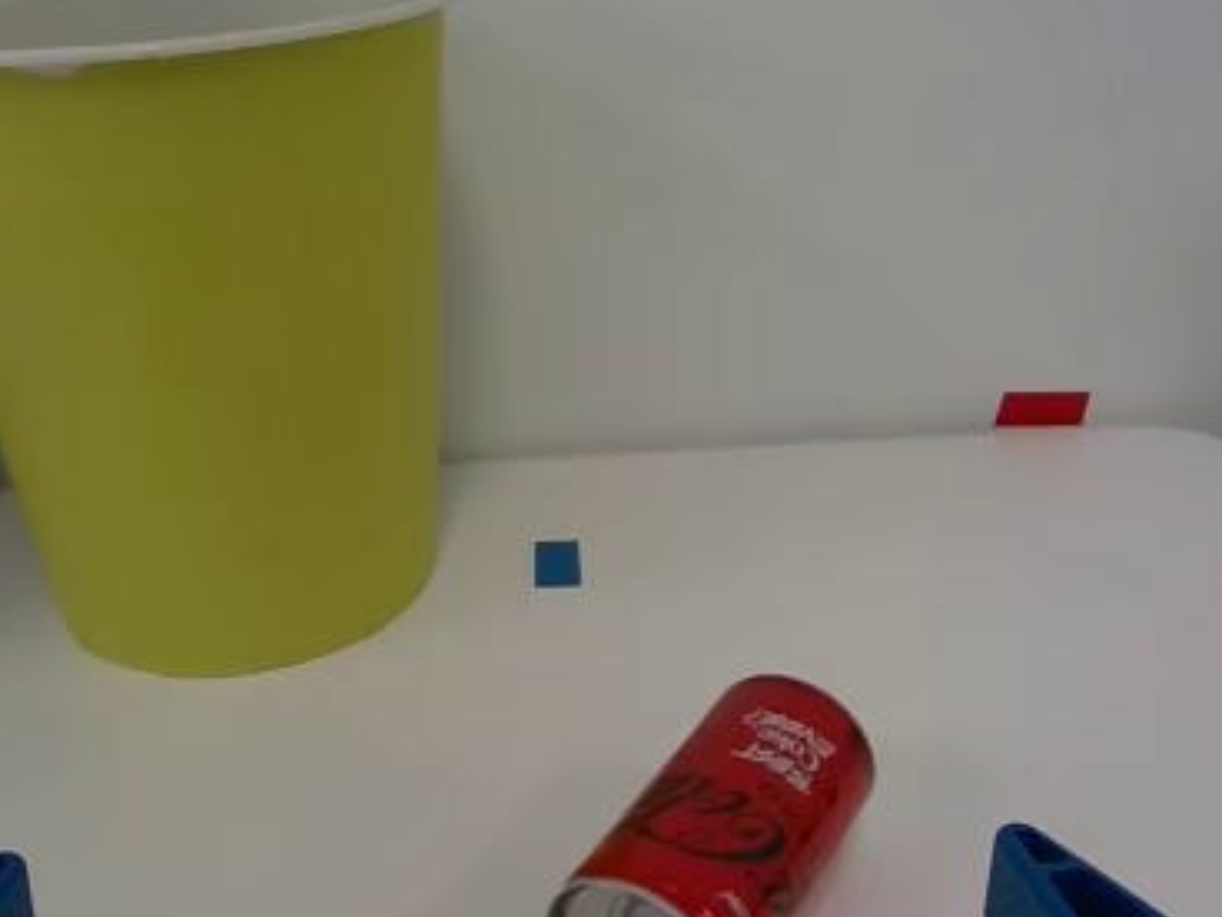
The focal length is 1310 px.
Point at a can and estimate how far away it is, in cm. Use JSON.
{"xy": [685, 902], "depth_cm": 31.3}
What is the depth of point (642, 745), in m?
0.444
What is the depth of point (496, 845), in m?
0.405
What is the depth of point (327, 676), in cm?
48.9
